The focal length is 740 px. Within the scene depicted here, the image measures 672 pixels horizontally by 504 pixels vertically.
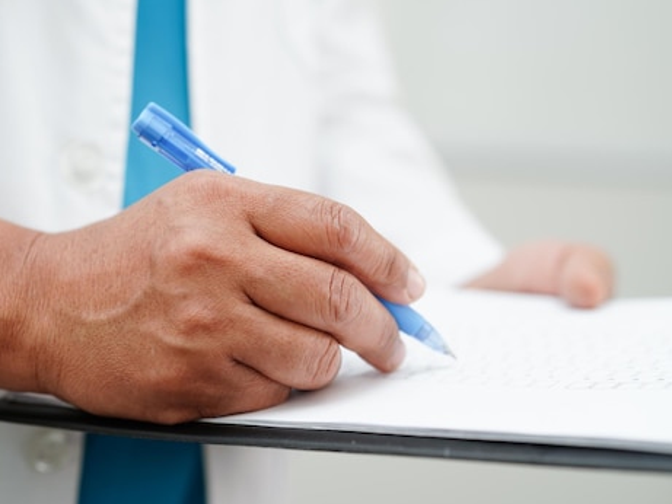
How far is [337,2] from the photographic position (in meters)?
0.82

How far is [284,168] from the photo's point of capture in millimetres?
634

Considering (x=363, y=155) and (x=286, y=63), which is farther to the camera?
(x=363, y=155)

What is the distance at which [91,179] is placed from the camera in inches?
20.0

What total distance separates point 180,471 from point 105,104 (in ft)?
0.88

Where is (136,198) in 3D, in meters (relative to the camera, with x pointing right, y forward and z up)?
(-0.15, 0.54, 0.04)

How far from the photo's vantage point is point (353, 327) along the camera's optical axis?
38 cm

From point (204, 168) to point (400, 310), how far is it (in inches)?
5.3

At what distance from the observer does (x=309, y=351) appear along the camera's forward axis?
373 mm

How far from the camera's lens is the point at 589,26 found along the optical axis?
1.31m

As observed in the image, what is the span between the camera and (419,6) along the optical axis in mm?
1308

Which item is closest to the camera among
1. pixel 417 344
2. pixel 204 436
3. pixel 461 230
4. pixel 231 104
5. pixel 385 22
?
pixel 204 436

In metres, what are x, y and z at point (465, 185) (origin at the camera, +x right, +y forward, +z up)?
(0.23, 1.34, 0.12)

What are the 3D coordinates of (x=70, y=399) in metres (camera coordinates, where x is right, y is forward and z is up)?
(-0.14, 0.38, -0.08)

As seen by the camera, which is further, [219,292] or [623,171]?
[623,171]

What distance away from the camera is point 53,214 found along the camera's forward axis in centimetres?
50

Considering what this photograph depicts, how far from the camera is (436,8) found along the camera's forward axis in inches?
51.5

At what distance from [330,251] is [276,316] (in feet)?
0.14

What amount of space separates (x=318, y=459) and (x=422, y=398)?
935mm

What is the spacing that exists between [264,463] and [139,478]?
0.32 ft

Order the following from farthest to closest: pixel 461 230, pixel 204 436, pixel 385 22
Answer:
pixel 385 22 → pixel 461 230 → pixel 204 436

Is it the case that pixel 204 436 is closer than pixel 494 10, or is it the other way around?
pixel 204 436

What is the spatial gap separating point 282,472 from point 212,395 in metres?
0.27
